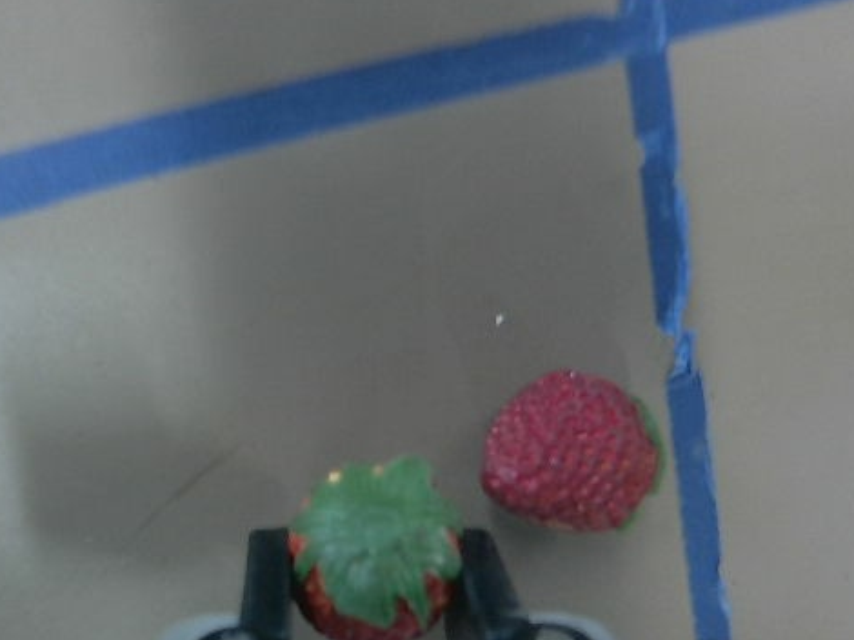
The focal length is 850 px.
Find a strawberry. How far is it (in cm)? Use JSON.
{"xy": [375, 531], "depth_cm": 14.1}
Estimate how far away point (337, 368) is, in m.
0.165
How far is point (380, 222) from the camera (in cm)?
16.1
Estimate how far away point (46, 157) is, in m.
0.144
